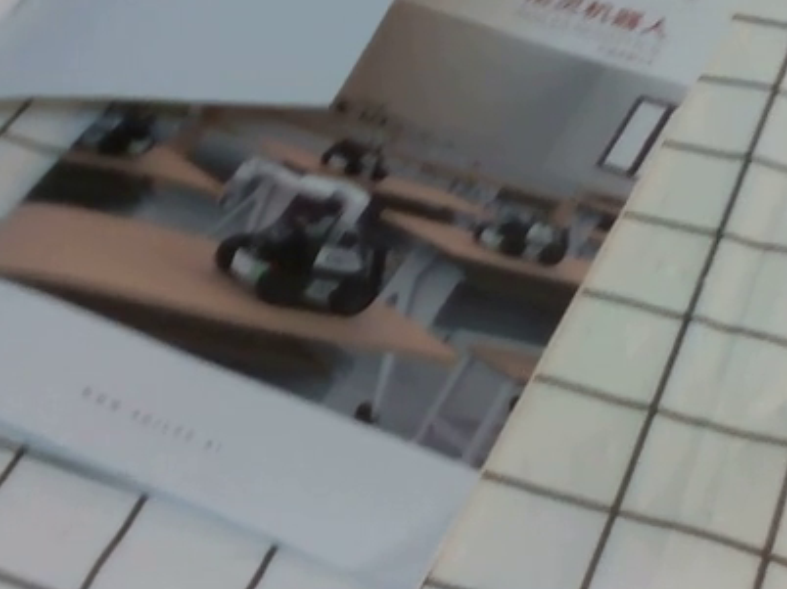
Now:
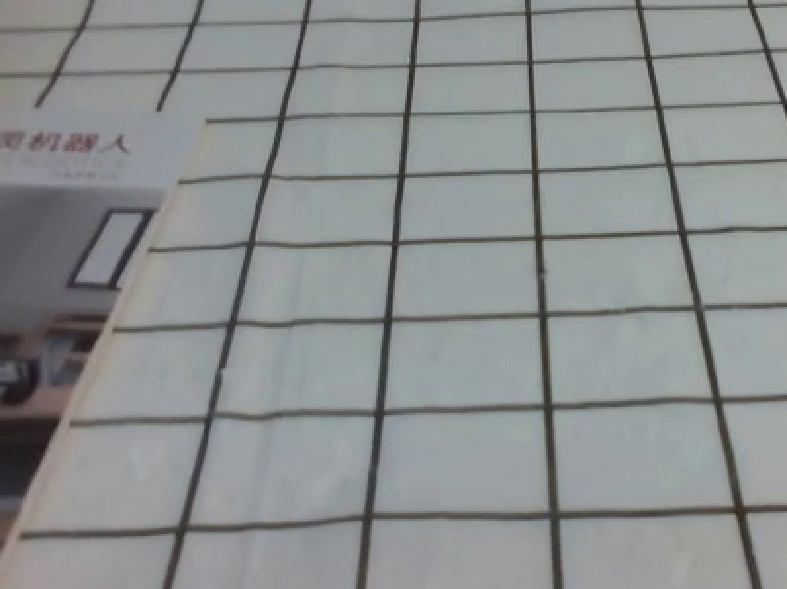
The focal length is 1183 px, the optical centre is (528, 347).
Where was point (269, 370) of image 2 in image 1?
[741, 287]
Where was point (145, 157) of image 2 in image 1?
[677, 47]
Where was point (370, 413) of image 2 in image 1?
out of view
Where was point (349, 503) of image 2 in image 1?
[784, 429]
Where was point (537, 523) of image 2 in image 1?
out of view
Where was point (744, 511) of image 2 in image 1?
out of view
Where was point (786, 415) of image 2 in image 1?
out of view
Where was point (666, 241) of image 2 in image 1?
out of view
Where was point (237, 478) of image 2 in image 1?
[701, 379]
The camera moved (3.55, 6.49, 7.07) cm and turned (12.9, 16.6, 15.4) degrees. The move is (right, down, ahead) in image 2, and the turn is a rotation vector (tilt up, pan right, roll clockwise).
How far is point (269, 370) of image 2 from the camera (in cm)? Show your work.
In image 1: (741, 287)
Lens distortion: small
Corrected for the turn = (741, 287) rotated by (-12.9, -16.6, -15.4) degrees = (411, 545)
Disparity in y = 545 − 370 = 175 px
Pixels from centre = 545 − 347 = 198 px
Depth = (focal length × move down − pixels from centre × move ahead) / disparity = (1183 × 6.49 − 198 × 7.07) / 175 = (7677.67 − 1399.86) / 175 = 6277.81 / 175 = 35.9 cm
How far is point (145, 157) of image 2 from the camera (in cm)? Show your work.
In image 1: (677, 47)
Lens distortion: small
Corrected for the turn = (677, 47) rotated by (-12.9, -16.6, -15.4) degrees = (287, 334)
Disparity in y = 334 − 157 = 177 px
Pixels from centre = 334 − 347 = -13 px
Depth = (focal length × move down − pixels from centre × move ahead) / disparity = (1183 × 6.49 − (-13) × 7.07) / 177 = (7677.67 − (-91.91)) / 177 = 7769.58 / 177 = 43.9 cm
